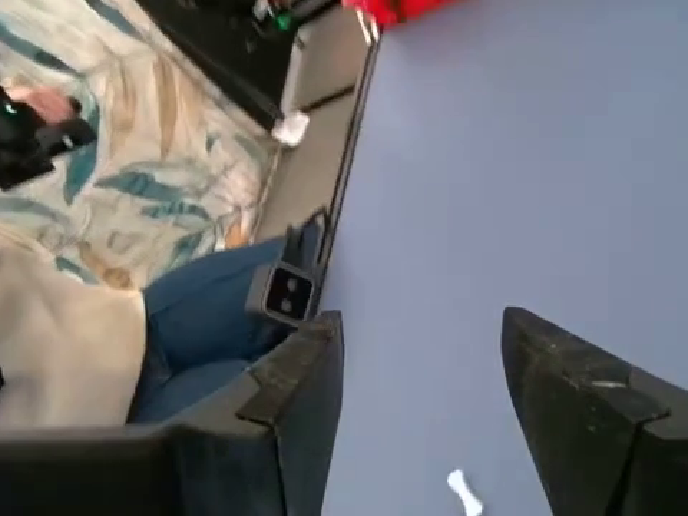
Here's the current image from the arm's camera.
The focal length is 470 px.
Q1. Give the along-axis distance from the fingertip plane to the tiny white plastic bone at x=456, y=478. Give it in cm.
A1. 11.0

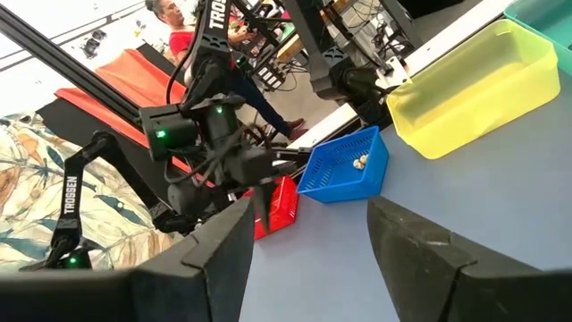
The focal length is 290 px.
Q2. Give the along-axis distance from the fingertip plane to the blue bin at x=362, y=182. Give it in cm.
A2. 29.3

